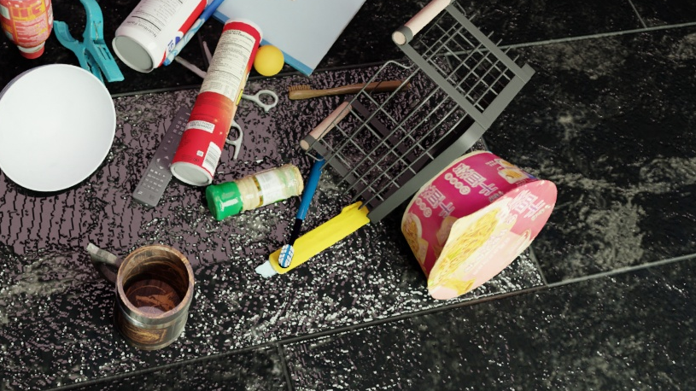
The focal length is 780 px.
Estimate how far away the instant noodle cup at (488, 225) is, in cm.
87.0
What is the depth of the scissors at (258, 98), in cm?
98.8
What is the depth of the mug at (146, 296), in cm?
79.8
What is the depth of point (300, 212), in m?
0.911
